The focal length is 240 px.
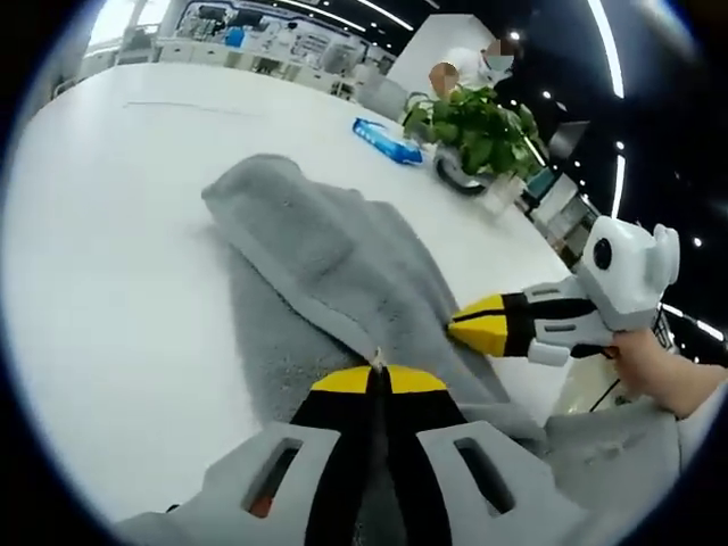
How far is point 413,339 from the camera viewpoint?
15.0 centimetres

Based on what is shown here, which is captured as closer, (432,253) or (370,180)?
(432,253)

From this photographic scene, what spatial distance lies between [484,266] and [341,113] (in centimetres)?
60.6

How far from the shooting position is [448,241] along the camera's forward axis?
0.344 m

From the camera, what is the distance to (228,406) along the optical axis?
8.7 centimetres

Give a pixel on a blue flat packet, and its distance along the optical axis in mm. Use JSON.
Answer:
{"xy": [387, 141], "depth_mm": 490}

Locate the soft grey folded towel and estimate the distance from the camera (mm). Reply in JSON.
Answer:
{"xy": [324, 256], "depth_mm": 153}

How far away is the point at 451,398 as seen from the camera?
0.246 feet

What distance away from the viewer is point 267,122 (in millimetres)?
327

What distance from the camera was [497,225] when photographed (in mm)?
635

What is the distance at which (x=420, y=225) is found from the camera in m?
0.328

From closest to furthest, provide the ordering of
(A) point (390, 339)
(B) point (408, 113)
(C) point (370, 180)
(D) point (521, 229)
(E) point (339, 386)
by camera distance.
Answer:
(E) point (339, 386) → (A) point (390, 339) → (C) point (370, 180) → (B) point (408, 113) → (D) point (521, 229)

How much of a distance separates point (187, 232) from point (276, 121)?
31.9 centimetres

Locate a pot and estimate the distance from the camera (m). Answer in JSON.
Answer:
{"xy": [457, 171], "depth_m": 0.545}

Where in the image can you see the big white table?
(126,286)

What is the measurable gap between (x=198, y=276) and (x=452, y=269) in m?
0.270

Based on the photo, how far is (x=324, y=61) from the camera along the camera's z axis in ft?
7.708

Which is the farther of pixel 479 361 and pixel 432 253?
pixel 432 253

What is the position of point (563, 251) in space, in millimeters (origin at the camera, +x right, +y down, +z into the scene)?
(4703, -326, 4608)

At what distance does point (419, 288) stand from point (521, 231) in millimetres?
907

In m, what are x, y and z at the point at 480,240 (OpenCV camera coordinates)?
(0.210, -0.048, 0.440)
